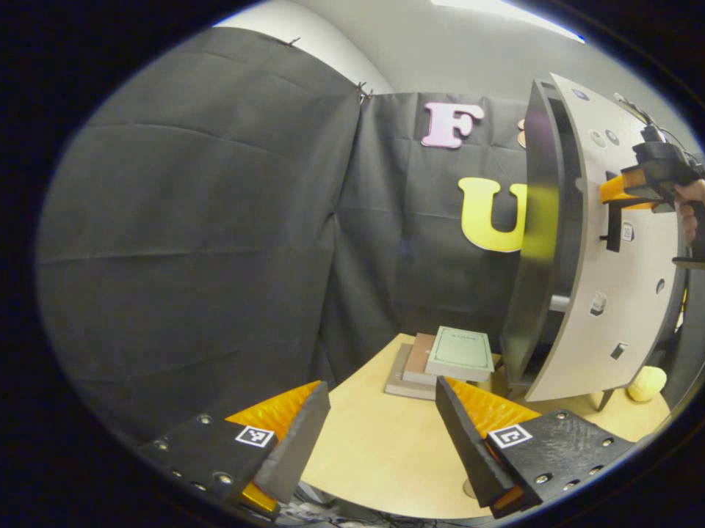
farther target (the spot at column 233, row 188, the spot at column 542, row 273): the spot at column 233, row 188
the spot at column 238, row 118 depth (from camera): 0.59 m
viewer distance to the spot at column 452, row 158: 0.83 m
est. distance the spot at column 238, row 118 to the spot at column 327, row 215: 0.58 m
